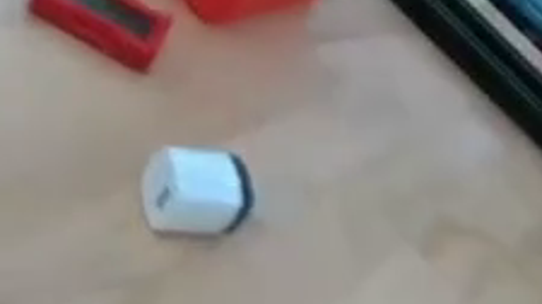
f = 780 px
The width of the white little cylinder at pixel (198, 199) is 4 centimetres.
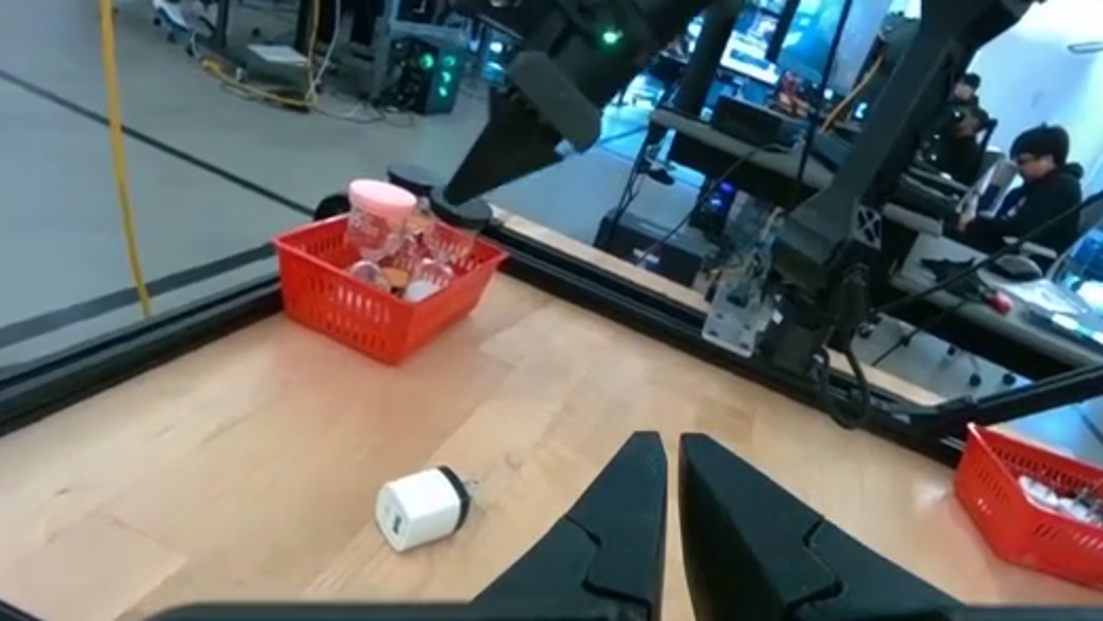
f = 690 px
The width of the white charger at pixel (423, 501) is 3 centimetres.
